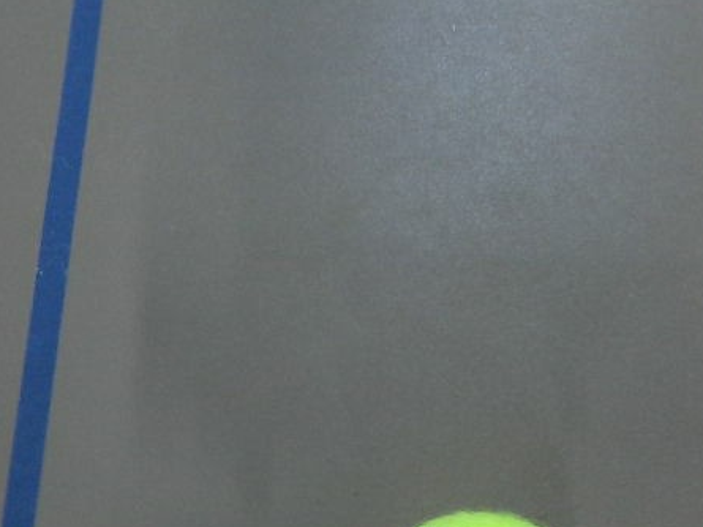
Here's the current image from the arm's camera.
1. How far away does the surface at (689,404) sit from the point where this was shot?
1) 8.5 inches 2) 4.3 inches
1
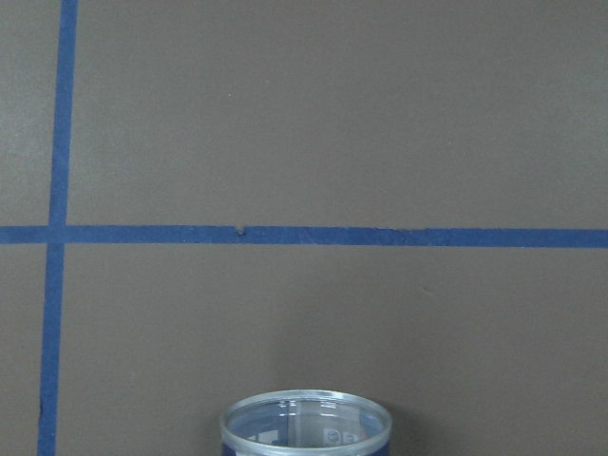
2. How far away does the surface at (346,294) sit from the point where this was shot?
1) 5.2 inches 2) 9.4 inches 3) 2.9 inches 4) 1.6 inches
2
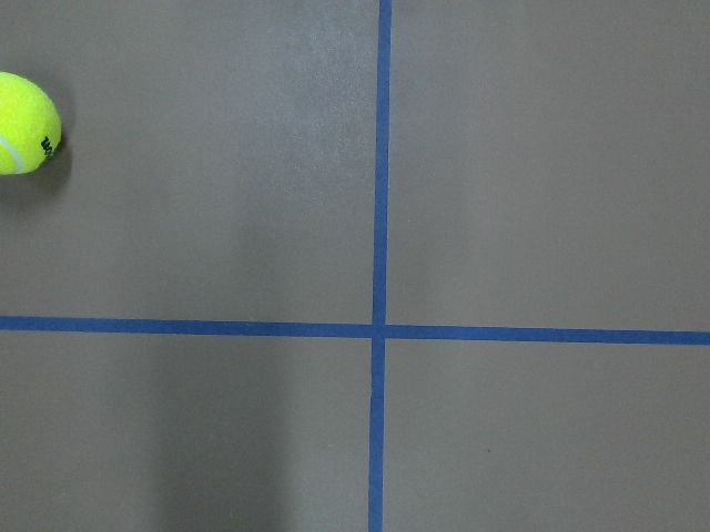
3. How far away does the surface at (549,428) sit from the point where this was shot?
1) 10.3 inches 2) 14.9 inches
2
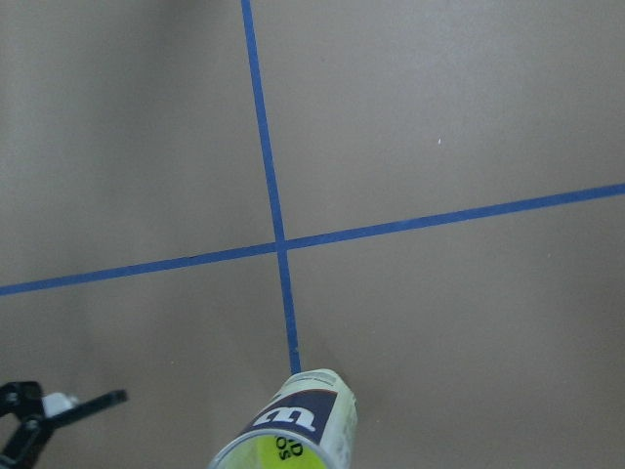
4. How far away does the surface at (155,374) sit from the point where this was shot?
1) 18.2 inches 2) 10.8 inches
1
